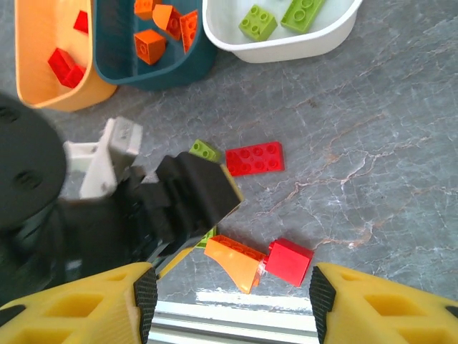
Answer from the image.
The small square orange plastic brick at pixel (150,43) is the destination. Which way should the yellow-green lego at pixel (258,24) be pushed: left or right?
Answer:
left
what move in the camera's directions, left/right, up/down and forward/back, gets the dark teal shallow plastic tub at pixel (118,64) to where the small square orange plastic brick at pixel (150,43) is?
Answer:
5.1 cm to the right / 2.1 cm up / 1.9 cm back
